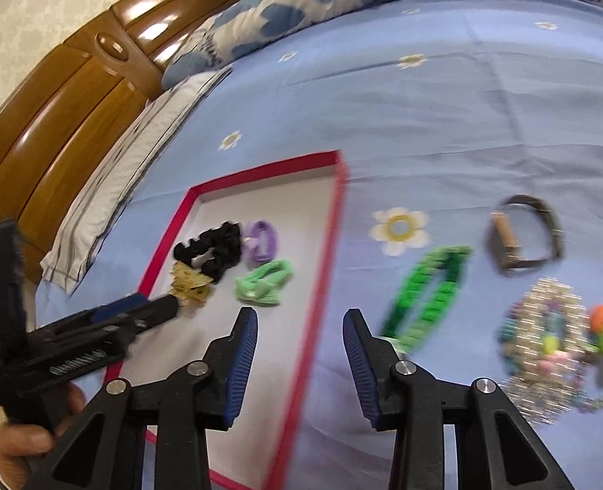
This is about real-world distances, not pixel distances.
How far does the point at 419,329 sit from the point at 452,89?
28.1cm

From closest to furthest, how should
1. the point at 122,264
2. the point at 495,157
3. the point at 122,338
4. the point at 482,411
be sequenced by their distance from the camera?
the point at 482,411
the point at 122,338
the point at 495,157
the point at 122,264

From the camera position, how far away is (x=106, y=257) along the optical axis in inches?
17.22

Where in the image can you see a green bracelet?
[426,294]

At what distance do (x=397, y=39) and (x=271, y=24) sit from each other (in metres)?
0.467

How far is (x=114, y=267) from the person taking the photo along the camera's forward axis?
0.395 m

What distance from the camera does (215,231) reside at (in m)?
0.276

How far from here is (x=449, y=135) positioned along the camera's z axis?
230 millimetres

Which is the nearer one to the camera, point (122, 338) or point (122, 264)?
point (122, 338)

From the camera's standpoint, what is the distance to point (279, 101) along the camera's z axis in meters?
0.427

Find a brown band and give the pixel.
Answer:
(526, 232)

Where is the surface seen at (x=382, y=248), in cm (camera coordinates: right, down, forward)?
(6.1, 0.3, 20.4)

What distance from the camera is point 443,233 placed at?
18.6 cm

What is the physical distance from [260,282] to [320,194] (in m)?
0.104

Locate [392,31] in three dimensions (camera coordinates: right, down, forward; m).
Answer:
(0.181, -0.417, 0.409)

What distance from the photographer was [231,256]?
25.7cm

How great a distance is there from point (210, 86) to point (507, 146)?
2.490 feet

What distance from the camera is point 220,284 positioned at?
0.258 meters

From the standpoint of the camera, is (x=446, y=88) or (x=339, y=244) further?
(x=446, y=88)
